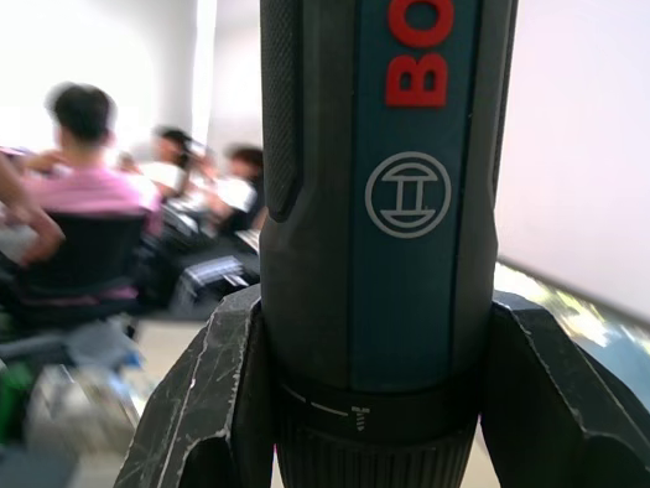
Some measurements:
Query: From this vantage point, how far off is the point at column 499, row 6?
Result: 60 mm
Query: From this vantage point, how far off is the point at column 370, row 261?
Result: 65 mm
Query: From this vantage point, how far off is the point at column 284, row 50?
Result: 62 mm
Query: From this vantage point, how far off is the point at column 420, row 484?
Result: 79 mm
